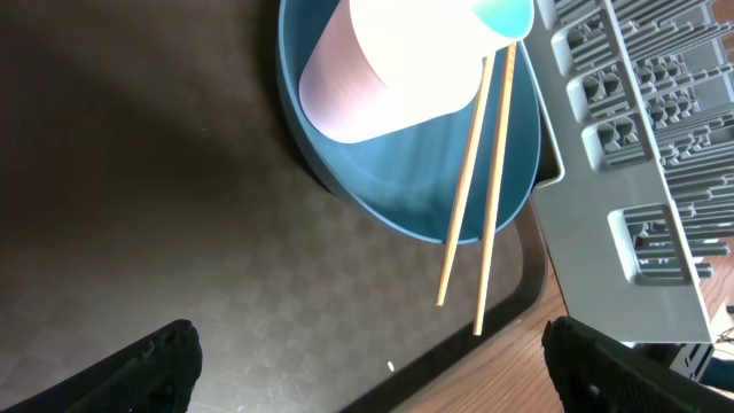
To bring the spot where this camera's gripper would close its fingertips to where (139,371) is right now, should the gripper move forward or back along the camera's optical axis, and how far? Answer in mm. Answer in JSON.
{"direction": "back", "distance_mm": 21}

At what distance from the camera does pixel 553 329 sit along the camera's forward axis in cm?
8.9

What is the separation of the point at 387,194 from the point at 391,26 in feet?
0.373

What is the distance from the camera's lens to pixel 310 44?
22.1 centimetres

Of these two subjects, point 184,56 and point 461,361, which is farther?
point 461,361

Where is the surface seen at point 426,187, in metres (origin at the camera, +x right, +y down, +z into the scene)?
(0.040, -0.014, 0.266)

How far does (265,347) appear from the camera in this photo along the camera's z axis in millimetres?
192

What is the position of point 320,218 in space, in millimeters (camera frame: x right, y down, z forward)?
(-29, 7, 221)

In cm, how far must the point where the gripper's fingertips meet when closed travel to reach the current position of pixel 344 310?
12.8

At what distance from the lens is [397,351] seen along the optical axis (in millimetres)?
234

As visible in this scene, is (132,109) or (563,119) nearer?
(132,109)

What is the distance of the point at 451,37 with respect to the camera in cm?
17.9

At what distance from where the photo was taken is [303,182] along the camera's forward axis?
0.719 feet

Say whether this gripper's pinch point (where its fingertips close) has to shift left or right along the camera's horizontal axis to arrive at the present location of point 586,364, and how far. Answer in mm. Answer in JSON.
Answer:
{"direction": "right", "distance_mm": 45}

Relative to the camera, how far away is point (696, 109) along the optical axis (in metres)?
0.570

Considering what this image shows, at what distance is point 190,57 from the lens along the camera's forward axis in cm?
19.6

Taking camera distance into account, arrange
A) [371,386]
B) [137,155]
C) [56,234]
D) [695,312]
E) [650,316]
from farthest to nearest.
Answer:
1. [650,316]
2. [695,312]
3. [371,386]
4. [137,155]
5. [56,234]

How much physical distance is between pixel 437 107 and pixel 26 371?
19.7 cm

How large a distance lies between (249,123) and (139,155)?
5.7cm

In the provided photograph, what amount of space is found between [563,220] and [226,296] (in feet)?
0.915

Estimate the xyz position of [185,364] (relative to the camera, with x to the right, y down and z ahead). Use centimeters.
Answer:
(-4.6, 3.9, 9.2)

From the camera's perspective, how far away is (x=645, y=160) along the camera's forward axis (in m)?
0.266

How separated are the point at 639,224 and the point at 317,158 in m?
0.263

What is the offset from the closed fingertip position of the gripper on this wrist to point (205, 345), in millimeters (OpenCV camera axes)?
(-78, 33, 82)

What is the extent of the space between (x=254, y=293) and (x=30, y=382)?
90 millimetres

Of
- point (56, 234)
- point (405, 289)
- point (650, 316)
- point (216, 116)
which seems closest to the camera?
point (56, 234)
